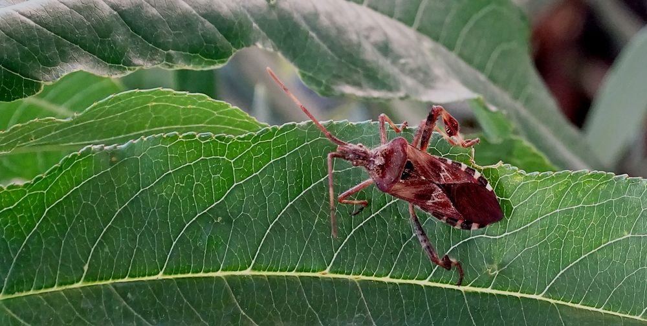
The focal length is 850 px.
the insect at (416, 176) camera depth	93 millimeters.
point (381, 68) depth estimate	85 millimeters.
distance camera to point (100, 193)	68 millimeters.
